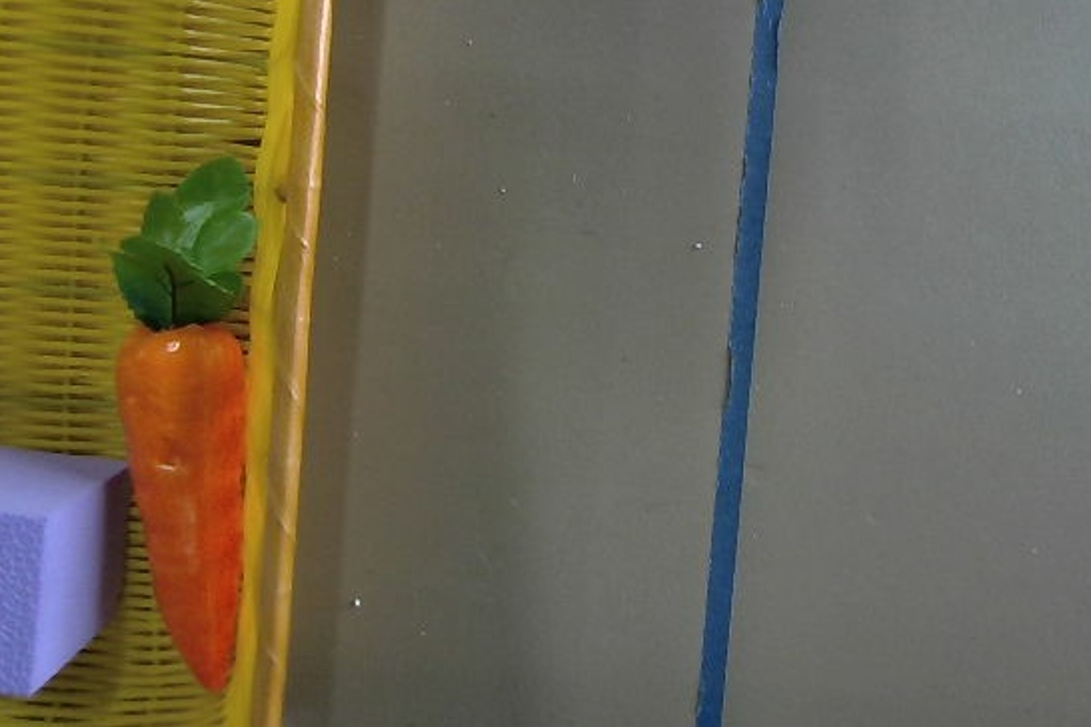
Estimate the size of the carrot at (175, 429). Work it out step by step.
Real size ≈ 16.1 cm
Endpoints: (167, 624), (187, 179)
Size in the image = √((187 - 167)² + (624 - 179)²) = 445 px
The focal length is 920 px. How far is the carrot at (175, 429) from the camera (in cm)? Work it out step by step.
Distance = focal length × real size / size in the image = 920 × 16.1 / 445 = 33.3 cm
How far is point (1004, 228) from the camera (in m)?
0.353
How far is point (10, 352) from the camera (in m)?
0.347
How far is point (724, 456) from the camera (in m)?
0.359
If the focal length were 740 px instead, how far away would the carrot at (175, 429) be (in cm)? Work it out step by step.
Distance = focal length × real size / size in the image = 740 × 16.1 / 445 = 26.8 cm
